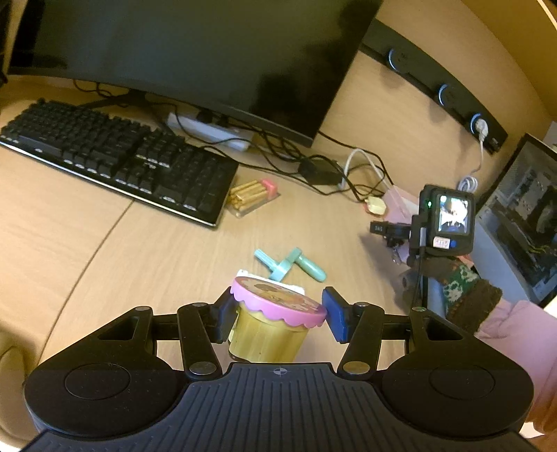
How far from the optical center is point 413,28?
1.232ft

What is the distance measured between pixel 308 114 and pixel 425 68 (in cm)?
30.8

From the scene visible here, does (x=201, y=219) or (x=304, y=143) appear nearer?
(x=201, y=219)

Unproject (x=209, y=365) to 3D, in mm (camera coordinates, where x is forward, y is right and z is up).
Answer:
(61, -19, -37)

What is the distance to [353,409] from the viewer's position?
45 mm

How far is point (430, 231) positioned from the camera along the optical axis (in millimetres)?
244

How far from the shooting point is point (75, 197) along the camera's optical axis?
0.248 meters

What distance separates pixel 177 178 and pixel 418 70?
0.523m

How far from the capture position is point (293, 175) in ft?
1.736

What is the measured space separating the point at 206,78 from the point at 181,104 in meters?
0.166

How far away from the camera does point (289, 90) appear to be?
37.4 centimetres

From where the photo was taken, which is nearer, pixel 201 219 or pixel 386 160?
pixel 201 219

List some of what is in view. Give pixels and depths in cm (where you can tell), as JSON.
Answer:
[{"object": "wooden desk", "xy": [87, 243], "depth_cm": 22.0}, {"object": "mint-green plastic toy", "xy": [288, 264], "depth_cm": 28.8}, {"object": "black keyboard", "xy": [115, 156], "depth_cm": 28.2}, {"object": "pink scalloped lid", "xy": [279, 301]}, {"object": "dark monitor", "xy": [195, 56], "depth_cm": 33.4}, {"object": "little yellow tub", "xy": [268, 336], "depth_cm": 11.2}]

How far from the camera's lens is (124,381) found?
0.048m

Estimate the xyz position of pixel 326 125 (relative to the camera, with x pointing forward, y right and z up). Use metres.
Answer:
(0.543, 0.103, 0.233)

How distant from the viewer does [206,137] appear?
0.487 metres

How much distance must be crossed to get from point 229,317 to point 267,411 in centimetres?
7.0

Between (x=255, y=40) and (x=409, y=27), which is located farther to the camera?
(x=409, y=27)
